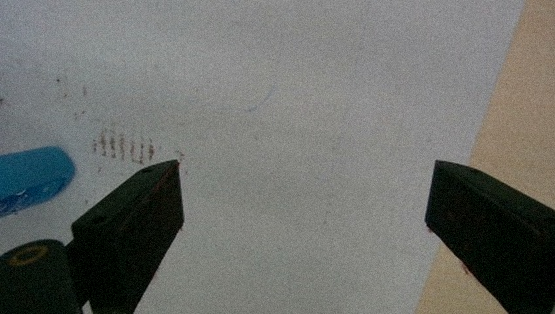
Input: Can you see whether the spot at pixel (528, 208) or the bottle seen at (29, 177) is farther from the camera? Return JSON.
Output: {"result": "bottle seen at (29, 177)"}
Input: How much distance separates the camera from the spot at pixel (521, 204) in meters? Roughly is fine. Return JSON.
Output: {"result_m": 0.06}
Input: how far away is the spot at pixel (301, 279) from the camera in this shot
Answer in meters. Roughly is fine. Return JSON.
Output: {"result_m": 0.32}
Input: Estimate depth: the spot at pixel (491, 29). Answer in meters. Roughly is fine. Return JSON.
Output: {"result_m": 0.25}
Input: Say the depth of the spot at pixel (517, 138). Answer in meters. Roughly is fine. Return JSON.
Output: {"result_m": 0.27}
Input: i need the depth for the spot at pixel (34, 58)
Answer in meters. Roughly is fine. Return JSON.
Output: {"result_m": 0.30}
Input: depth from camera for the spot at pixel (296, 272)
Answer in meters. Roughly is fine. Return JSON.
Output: {"result_m": 0.32}
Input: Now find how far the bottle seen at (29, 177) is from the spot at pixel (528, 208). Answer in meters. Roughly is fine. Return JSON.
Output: {"result_m": 0.37}
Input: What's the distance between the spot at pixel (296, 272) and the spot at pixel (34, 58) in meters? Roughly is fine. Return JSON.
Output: {"result_m": 0.37}
